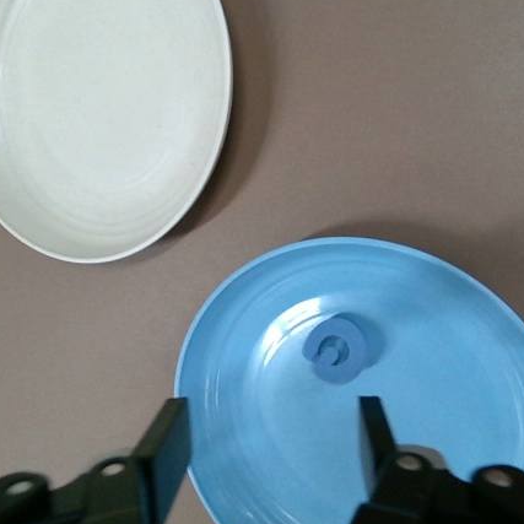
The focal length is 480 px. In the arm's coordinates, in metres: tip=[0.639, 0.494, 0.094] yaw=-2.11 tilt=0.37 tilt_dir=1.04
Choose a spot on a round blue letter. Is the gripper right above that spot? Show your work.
Round blue letter: pixel (340, 350)
Spot straight below the gripper: (344, 340)
Offset right in the image ≈ -0.002 m
Offset up in the image ≈ -0.006 m
Image right, in the arm's axes = (cos(yaw), sin(yaw)) = (cos(-2.11), sin(-2.11)) = (-0.513, -0.858)
Image up, in the arm's axes = (-sin(yaw), cos(yaw)) = (0.858, -0.513)
Move = offset right × image right + offset up × image up = -0.002 × (-0.513, -0.858) + (-0.006) × (0.858, -0.513) = (-0.004, 0.005) m
Target = tip + move = (0.639, 0.494) + (-0.004, 0.005) = (0.635, 0.499) m
Distance to move = √((-0.004)² + 0.005²) = 0.006 m
Lined up (within 0.02 m)? 0.006 < 0.02, so yes
